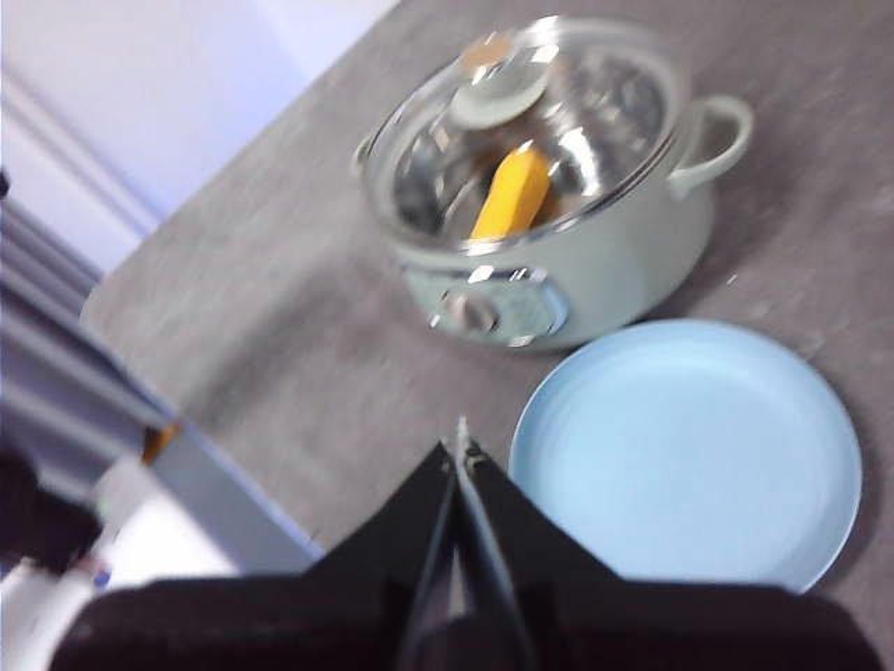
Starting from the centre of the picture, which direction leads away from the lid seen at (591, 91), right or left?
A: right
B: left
B
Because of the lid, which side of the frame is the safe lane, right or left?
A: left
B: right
A
